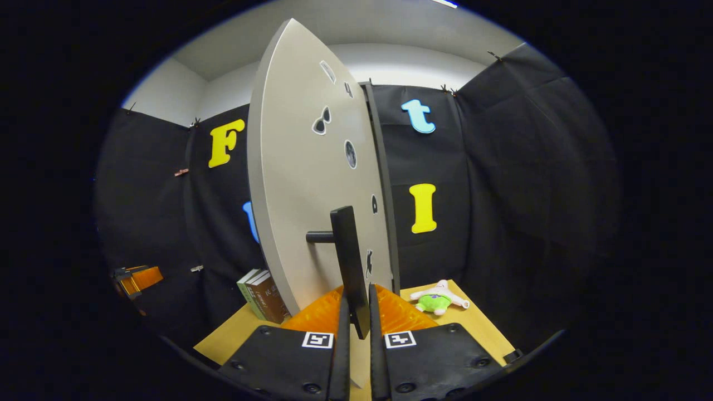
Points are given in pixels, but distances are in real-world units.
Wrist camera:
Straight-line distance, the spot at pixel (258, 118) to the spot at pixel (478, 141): 1.189 meters.
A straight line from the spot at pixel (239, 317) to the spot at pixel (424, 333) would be 0.899 meters long.
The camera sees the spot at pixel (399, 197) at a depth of 0.999 meters.
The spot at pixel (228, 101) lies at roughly 0.705 meters from the camera.
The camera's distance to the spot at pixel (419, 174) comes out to 1.004 meters.
